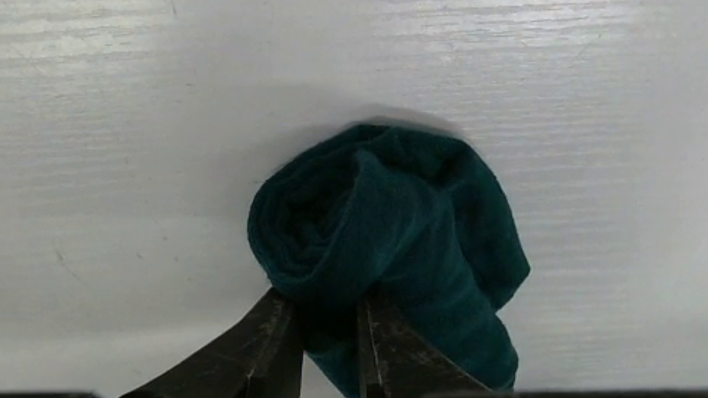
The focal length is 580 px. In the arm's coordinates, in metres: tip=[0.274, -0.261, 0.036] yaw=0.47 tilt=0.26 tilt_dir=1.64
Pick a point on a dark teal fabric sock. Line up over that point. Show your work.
Dark teal fabric sock: at (396, 210)
Going straight down, the gripper lands at: (330, 287)
Error right in the picture ≈ 0.018 m
Error up in the picture ≈ 0.020 m
Picture right, in the arm's axes = (cos(yaw), sin(yaw)) = (cos(0.47), sin(0.47)) = (0.892, 0.453)
Picture up, in the arm's axes = (-sin(yaw), cos(yaw)) = (-0.453, 0.892)
Move = error right × picture right + error up × picture up = 0.018 × (0.892, 0.453) + 0.020 × (-0.453, 0.892) = (0.007, 0.026) m
Target = tip + move = (0.274, -0.261) + (0.007, 0.026) = (0.281, -0.235) m
Length of the move = √(0.007² + 0.026²) = 0.027 m
Lined up already (within 0.02 m)? 0.027 ≥ 0.02, so no
